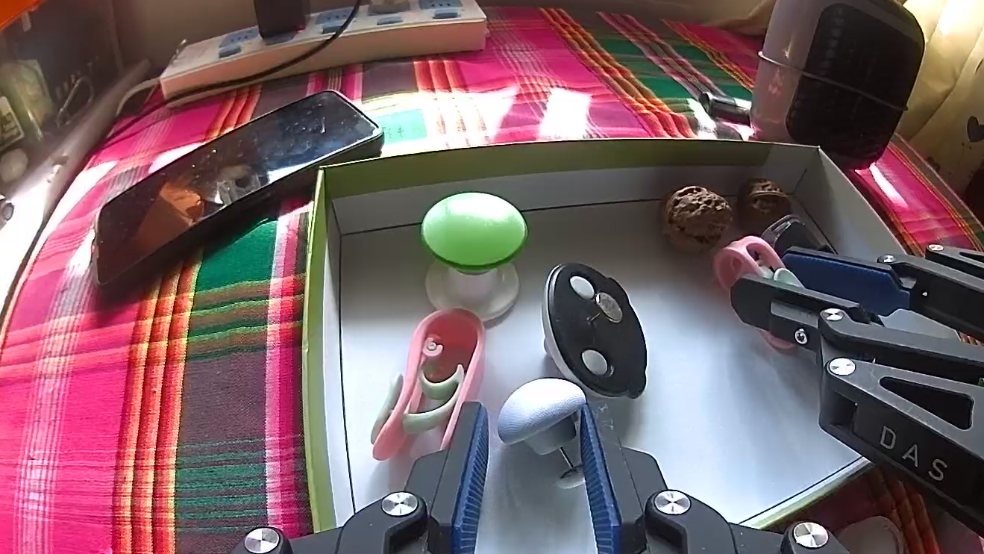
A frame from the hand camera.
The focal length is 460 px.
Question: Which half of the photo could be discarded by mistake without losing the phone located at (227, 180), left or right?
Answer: right

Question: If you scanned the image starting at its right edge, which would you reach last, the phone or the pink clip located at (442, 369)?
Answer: the phone

